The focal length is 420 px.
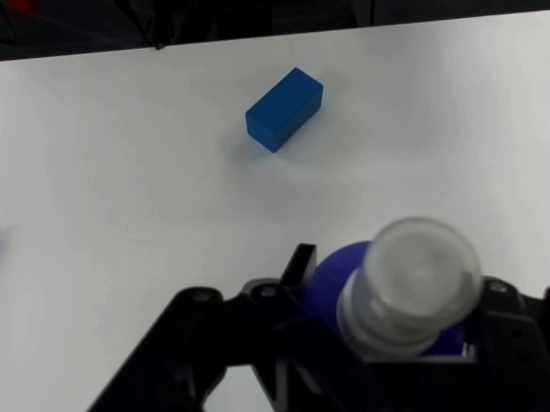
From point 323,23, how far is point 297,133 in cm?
118.1

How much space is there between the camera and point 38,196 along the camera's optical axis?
13.22 inches

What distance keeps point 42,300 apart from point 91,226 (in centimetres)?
6.1

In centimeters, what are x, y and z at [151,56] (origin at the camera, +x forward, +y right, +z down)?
(38.8, -11.3, -13.7)

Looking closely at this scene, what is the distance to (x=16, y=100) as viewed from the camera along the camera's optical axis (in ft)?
1.227

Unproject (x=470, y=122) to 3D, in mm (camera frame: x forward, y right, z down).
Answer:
(347, 163, -70)

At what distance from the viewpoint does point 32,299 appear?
303mm

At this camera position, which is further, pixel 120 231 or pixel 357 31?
pixel 357 31

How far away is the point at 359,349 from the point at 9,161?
0.344 meters

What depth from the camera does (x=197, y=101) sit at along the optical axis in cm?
36.6

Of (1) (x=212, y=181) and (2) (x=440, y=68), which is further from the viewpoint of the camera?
(2) (x=440, y=68)

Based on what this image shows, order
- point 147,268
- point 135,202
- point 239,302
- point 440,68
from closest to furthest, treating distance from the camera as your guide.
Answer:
point 239,302 → point 147,268 → point 135,202 → point 440,68

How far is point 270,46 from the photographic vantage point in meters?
0.388

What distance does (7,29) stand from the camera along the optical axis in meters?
0.583

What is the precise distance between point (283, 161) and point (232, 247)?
3.22 inches

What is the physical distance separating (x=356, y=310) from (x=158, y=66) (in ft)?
1.115

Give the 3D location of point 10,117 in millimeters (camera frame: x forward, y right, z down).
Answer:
(368, -227, -76)

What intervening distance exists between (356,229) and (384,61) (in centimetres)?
16.5

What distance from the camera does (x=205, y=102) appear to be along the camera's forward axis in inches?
14.42

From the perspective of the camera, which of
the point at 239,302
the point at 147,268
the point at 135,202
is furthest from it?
the point at 135,202

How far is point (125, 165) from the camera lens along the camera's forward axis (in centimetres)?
34.4

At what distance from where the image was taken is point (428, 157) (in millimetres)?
336

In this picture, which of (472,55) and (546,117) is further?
(472,55)
